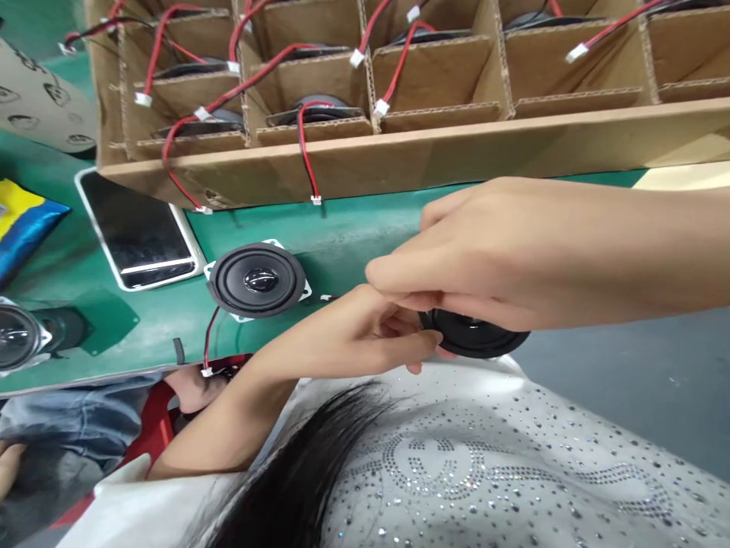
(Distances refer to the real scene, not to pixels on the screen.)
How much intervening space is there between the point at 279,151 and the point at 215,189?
0.07m

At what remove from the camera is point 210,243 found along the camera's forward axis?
21.2 centimetres

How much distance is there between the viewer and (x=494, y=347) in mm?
154

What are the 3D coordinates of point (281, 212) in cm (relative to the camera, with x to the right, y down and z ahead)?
(-7.2, -7.0, 20.7)

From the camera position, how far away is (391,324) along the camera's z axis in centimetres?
17.3

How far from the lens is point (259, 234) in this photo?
208 millimetres

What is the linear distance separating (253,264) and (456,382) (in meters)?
0.23

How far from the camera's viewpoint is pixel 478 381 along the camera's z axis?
0.22 m

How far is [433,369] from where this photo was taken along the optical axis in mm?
230

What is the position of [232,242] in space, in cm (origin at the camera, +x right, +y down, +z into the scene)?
(-11.5, -3.6, 20.9)

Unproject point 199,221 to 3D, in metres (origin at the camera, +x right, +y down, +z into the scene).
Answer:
(-0.145, -0.061, 0.213)

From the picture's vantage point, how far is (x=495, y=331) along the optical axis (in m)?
0.15

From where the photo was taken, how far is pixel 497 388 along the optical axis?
21.4cm

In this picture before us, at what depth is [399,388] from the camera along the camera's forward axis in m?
0.23
